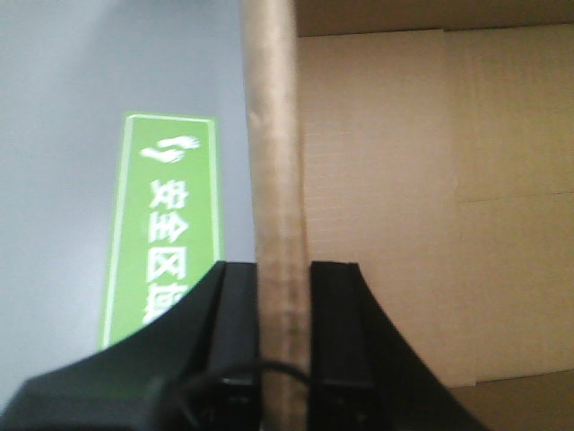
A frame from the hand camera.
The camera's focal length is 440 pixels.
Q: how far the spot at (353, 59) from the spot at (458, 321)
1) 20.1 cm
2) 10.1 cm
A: 1) 20.1 cm
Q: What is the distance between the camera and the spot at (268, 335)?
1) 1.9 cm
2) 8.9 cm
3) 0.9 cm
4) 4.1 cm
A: 2) 8.9 cm
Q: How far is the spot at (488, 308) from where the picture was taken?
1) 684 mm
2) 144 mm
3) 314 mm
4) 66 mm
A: 3) 314 mm
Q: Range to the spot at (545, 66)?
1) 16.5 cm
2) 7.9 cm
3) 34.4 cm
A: 3) 34.4 cm
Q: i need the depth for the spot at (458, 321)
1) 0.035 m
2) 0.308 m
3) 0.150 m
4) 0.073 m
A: 2) 0.308 m
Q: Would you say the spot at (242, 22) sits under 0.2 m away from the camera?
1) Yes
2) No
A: 1) Yes
